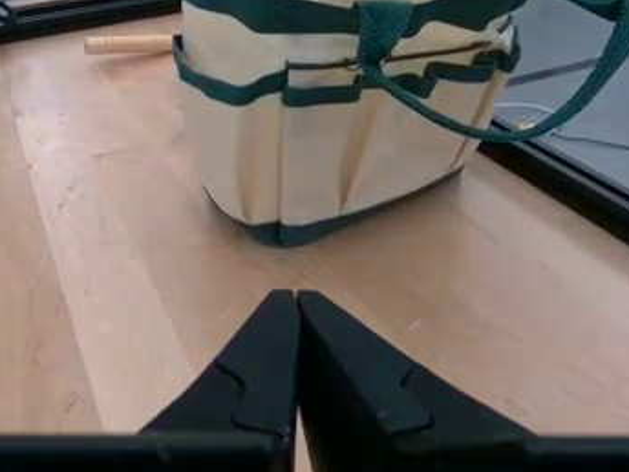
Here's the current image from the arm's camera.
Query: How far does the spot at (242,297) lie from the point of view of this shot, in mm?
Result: Depth: 312mm.
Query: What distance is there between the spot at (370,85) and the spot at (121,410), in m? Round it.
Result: 0.19m
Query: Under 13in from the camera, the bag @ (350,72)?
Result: yes
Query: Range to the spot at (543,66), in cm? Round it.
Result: The camera is 289cm from the spot at (543,66).
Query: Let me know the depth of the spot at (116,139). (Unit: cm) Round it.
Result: Depth: 45cm.
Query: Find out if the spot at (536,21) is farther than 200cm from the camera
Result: yes
